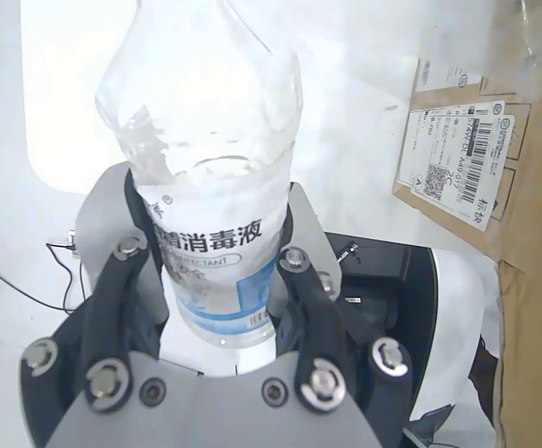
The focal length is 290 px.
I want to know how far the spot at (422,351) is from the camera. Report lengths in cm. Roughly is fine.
It's about 78 centimetres away.
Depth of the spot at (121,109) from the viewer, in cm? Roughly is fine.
Close to 7 centimetres.
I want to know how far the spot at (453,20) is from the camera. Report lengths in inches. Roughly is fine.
Its depth is about 9 inches.
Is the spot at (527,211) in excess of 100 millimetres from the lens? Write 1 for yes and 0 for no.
1
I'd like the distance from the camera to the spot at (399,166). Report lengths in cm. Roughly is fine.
I'd estimate 33 centimetres.
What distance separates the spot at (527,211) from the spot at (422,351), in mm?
They're about 704 millimetres apart.
